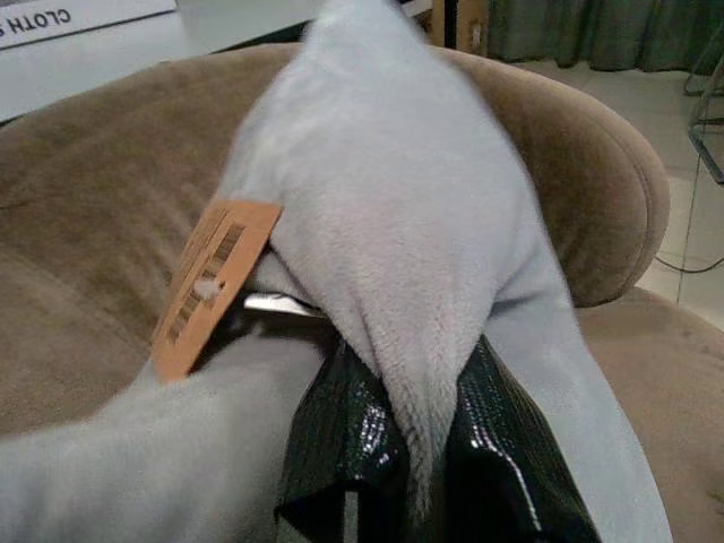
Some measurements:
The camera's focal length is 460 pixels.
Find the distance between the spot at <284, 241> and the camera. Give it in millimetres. approximately 100 millimetres
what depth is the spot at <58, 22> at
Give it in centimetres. approximately 72.4 centimetres
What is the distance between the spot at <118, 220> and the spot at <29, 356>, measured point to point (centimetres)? approximately 11.9 centimetres
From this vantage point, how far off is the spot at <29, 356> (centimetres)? approximately 29.6 centimetres
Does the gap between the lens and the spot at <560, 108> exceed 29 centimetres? yes
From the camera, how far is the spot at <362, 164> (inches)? approximately 3.8 inches
